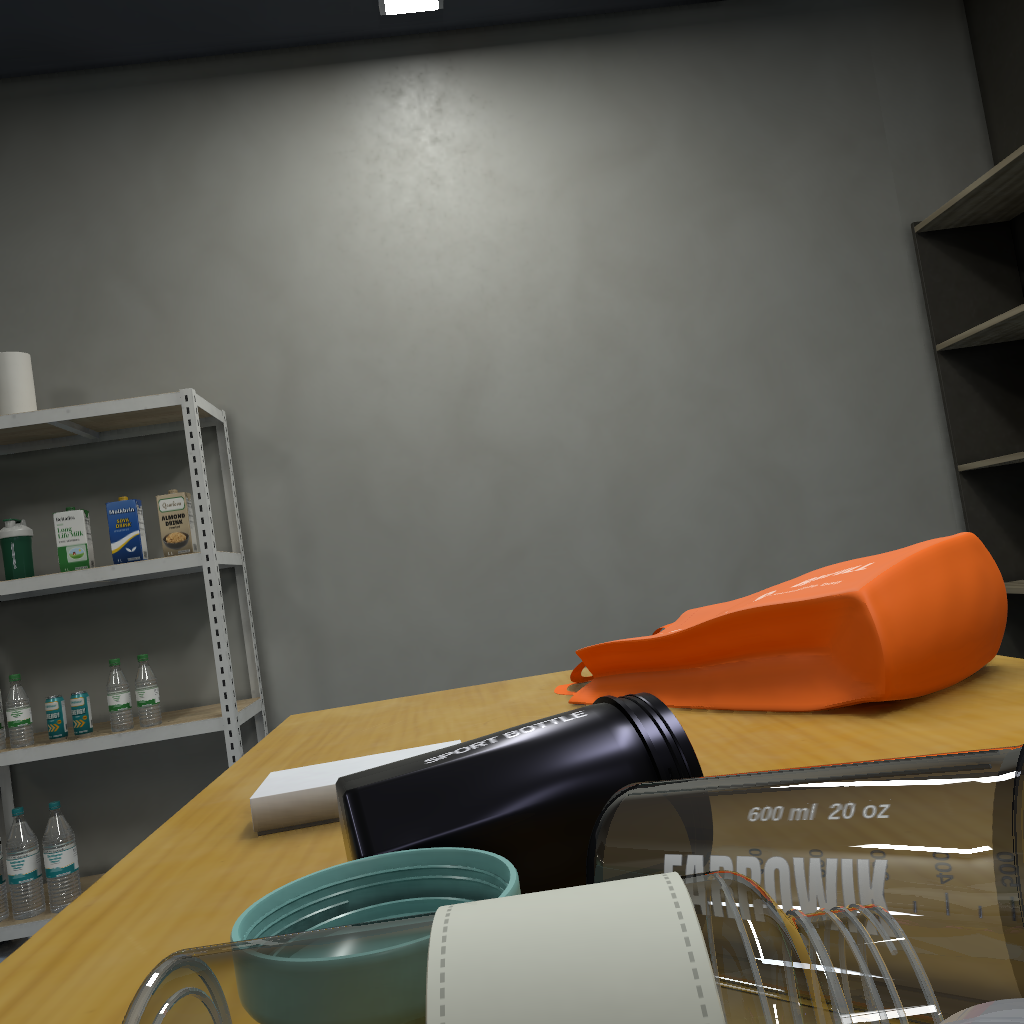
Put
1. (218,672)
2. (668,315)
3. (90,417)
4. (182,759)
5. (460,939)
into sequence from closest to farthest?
(460,939), (218,672), (90,417), (182,759), (668,315)

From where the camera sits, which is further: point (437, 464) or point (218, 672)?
point (437, 464)

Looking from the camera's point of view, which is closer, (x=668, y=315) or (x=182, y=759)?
(x=182, y=759)

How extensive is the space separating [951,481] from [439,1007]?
139.21 inches

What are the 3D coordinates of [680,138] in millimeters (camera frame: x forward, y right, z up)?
(3344, 627, 1390)

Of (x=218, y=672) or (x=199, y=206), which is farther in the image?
(x=199, y=206)

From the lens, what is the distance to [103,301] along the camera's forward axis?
3.168 metres

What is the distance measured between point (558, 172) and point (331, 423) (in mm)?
1244

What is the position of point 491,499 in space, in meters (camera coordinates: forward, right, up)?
(3.206, -0.073, 0.045)

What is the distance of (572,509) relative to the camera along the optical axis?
3.222m

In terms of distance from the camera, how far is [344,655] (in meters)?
3.135

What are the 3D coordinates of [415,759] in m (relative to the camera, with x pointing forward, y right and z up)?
(0.416, -0.045, -0.115)

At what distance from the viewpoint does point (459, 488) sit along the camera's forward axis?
3.201 meters

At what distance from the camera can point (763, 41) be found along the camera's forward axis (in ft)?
11.125

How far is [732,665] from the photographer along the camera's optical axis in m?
0.871

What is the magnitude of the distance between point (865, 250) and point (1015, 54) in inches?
32.56

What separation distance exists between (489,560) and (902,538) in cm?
151.6

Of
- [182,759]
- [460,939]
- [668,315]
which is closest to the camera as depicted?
[460,939]

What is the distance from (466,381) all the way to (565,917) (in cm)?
307.8

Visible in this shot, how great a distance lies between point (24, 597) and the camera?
306.3 centimetres

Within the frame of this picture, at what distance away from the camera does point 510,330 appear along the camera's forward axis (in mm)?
3253

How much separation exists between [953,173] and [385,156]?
7.010ft

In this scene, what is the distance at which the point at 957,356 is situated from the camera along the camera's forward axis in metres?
3.311
